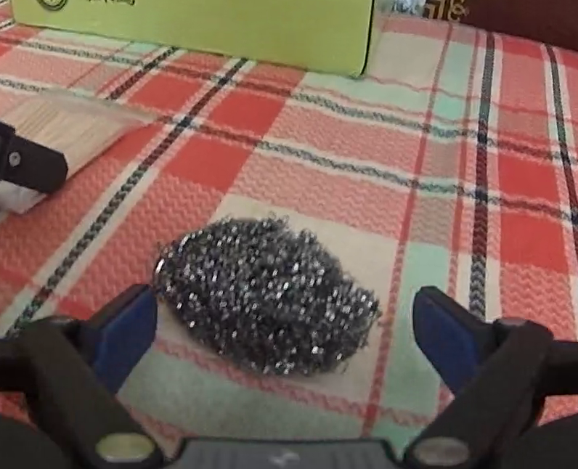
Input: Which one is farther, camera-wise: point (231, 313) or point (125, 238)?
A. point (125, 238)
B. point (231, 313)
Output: A
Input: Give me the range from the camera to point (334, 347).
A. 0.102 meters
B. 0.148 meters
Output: B
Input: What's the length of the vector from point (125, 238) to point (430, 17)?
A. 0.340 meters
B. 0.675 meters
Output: A
